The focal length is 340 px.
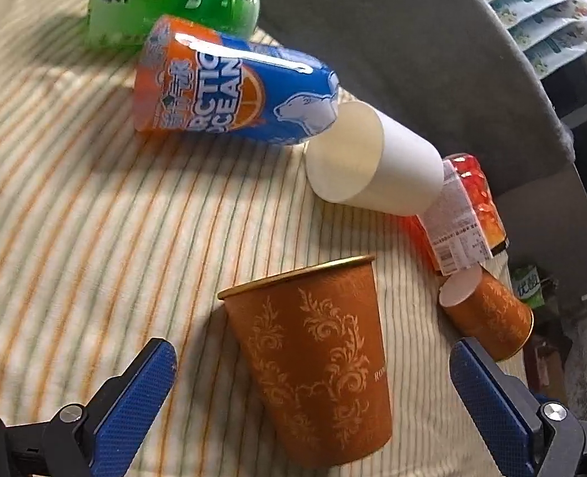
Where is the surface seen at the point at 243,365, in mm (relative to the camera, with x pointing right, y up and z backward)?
(-25, -63, -160)

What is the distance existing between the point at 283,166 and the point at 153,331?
0.147 m

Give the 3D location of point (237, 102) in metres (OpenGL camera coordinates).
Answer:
(-0.030, 0.072, -0.170)

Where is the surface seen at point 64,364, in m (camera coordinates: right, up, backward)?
(-0.094, -0.050, -0.109)

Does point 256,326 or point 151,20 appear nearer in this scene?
point 256,326

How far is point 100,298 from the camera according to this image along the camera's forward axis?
13.1 centimetres

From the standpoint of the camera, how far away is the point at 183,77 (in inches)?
5.60

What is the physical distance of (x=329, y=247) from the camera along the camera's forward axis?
0.236 metres

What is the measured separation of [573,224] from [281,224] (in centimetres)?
69.8

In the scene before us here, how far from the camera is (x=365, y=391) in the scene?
0.406ft

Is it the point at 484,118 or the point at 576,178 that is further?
the point at 576,178

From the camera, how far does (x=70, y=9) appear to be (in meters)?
0.167

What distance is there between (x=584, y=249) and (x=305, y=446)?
86.5 centimetres

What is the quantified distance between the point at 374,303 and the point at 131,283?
0.354 ft

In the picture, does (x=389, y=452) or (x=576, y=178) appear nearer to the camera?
(x=389, y=452)

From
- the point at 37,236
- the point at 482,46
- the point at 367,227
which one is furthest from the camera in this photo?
the point at 482,46

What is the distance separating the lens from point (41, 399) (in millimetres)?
96

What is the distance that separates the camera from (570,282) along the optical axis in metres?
0.731

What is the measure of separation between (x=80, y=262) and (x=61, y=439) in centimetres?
9.2

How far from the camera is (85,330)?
0.396 feet

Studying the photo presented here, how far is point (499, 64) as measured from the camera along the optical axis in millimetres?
339

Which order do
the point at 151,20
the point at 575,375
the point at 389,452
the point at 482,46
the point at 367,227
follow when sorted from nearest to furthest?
1. the point at 151,20
2. the point at 389,452
3. the point at 367,227
4. the point at 482,46
5. the point at 575,375

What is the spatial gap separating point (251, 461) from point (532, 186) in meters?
0.609
